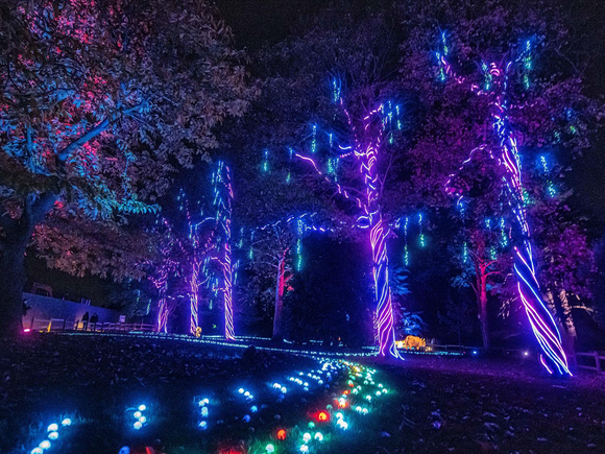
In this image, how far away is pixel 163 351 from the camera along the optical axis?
336 inches

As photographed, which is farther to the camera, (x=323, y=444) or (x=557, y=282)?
(x=557, y=282)

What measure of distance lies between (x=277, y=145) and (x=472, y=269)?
16.3 m

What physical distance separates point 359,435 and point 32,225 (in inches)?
362

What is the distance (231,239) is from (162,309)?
15747 mm

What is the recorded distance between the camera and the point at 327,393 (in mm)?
6143

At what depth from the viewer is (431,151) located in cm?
1603

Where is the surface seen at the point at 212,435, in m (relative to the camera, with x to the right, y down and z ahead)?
(-0.92, 2.12, 3.83)

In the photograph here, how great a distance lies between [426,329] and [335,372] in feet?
77.4

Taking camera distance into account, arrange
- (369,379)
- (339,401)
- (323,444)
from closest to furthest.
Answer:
(323,444) → (339,401) → (369,379)

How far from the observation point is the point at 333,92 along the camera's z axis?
16.5 meters

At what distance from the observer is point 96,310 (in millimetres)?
33249

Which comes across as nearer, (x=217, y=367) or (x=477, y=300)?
(x=217, y=367)

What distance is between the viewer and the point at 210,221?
24339mm

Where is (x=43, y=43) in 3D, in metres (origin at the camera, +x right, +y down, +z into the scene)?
(-3.97, -2.80, 5.80)

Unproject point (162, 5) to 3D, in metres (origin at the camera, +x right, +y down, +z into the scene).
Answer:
(-2.88, -4.51, 7.93)

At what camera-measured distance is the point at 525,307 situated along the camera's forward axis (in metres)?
11.9

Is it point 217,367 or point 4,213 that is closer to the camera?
point 217,367

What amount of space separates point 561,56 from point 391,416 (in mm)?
13214

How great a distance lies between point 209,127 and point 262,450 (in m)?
8.21

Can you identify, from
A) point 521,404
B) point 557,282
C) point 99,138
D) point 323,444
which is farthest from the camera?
point 557,282

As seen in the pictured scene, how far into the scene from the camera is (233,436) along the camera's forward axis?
388cm

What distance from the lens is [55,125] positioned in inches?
303
